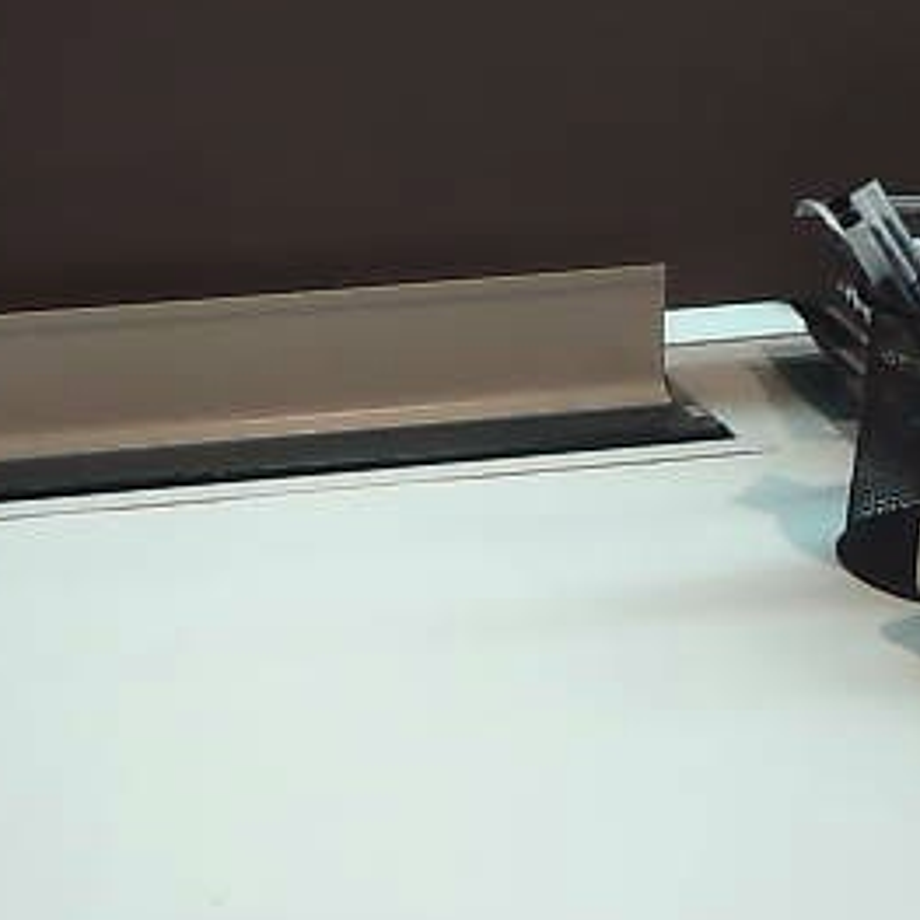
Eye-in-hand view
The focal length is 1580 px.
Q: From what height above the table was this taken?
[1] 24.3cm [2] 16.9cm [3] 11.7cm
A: [1]
